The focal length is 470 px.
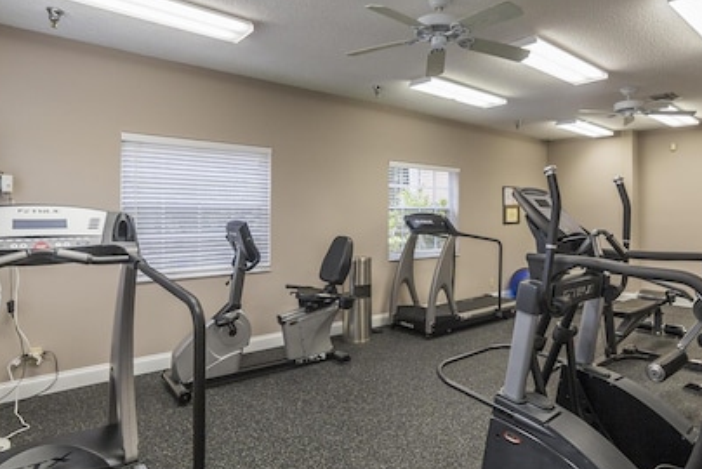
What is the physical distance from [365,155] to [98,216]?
3.75 metres

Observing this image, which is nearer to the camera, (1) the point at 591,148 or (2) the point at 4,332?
(2) the point at 4,332

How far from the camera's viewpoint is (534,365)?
7.42ft

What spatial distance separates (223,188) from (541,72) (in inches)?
127

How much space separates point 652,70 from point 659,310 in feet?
8.70

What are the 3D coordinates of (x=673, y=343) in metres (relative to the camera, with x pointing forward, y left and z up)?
(4.86, -3.50, -1.17)

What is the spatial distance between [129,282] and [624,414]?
2581 millimetres

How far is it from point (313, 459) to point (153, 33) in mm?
3179

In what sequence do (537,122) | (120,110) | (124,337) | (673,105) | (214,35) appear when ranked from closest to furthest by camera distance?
(124,337) < (214,35) < (120,110) < (673,105) < (537,122)

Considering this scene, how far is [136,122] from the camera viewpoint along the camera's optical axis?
421 cm

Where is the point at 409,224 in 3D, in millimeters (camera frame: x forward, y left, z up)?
(5526, -713, 133)

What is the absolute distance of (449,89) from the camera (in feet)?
15.8

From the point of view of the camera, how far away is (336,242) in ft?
16.1

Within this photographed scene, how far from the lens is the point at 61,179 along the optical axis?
12.9 feet

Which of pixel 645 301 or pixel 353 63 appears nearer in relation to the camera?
pixel 353 63

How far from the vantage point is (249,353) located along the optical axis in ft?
16.0

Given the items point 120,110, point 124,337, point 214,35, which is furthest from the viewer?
point 120,110

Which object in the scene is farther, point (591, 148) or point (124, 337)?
point (591, 148)

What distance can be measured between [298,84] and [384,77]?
0.95 meters

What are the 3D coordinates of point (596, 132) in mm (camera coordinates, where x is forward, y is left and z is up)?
(6914, -3874, 1604)

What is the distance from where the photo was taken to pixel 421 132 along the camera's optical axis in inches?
247

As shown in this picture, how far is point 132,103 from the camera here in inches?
165

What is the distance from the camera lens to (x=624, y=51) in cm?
351
